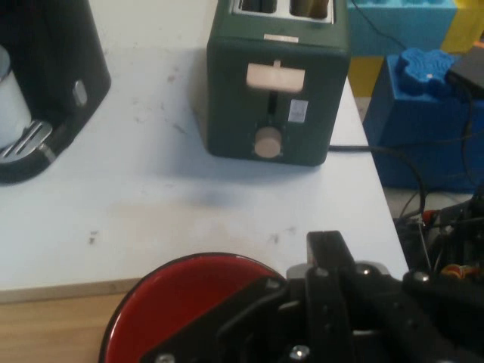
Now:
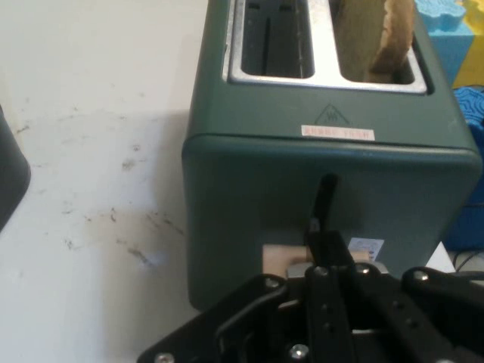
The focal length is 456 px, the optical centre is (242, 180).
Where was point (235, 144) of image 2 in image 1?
[232, 41]
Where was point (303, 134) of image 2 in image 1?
[264, 38]
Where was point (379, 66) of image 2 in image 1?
[312, 9]
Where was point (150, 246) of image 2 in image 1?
[185, 123]
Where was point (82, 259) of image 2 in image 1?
[145, 127]
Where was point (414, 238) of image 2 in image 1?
[323, 101]
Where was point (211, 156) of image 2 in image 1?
[220, 47]
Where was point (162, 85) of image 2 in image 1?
[194, 30]
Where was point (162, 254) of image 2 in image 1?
[192, 128]
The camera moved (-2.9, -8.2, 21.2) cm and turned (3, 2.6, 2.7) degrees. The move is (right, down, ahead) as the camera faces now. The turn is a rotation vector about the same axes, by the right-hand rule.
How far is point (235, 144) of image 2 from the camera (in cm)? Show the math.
In image 1: (232, 41)
Lens distortion: small
With the camera's turn undone = (232, 41) rotated by (-3, -2.6, -2.7) degrees = (206, 68)
Parallax in y = 68 − 144 = -76 px
Pixels from centre = 68 − 180 = -112 px
Depth = (focal length × move down − pixels from centre × move ahead) / parallax = (456 × (-8.2) − (-112) × 21.2) / (-76) = (-3739.2 − (-2374.4)) / (-76) = -1364.8 / (-76) = 18.0 cm
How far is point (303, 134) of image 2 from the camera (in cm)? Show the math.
In image 1: (264, 38)
Lens distortion: small
With the camera's turn undone = (264, 38) rotated by (-3, -2.6, -2.7) degrees = (237, 64)
Parallax in y = 64 − 134 = -70 px
Pixels from centre = 64 − 180 = -116 px
Depth = (focal length × move down − pixels from centre × move ahead) / parallax = (456 × (-8.2) − (-116) × 21.2) / (-70) = (-3739.2 − (-2459.2)) / (-70) = -1280 / (-70) = 18.3 cm
